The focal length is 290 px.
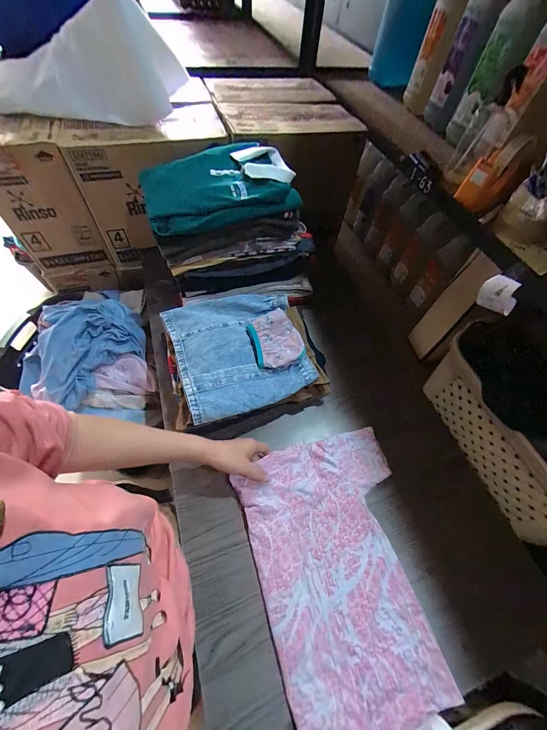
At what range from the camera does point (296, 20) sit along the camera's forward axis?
66.53 inches

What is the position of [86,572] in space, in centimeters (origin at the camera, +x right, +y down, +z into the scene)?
(-13.4, 14.8, 20.7)

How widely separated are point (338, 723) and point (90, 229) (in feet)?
3.761

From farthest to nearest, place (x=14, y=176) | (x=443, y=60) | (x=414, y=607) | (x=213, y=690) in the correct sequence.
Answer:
(x=443, y=60) > (x=14, y=176) > (x=414, y=607) > (x=213, y=690)

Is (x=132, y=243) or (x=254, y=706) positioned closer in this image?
(x=254, y=706)

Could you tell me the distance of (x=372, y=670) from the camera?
0.434m

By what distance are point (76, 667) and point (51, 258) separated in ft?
3.330

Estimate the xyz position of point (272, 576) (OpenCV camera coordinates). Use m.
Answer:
(-0.001, 0.346, 0.474)

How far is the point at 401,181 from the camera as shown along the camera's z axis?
3.625 feet

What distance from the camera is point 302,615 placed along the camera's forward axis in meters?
0.455

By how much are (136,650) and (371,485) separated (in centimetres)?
45.7

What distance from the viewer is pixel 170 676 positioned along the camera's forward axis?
0.261m

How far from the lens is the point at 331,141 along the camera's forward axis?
83.8cm

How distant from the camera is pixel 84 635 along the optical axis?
7.51 inches

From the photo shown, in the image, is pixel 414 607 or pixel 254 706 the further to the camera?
pixel 414 607

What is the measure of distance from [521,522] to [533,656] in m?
0.295

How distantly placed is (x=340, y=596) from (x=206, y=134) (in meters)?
1.081

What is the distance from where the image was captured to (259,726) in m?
0.400

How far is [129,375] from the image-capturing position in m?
0.788

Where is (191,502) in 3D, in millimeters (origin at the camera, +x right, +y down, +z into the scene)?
(-152, 255, 539)

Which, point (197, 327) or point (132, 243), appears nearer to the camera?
point (197, 327)

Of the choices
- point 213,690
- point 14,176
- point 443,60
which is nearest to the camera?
point 213,690

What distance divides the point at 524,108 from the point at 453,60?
1.003 ft
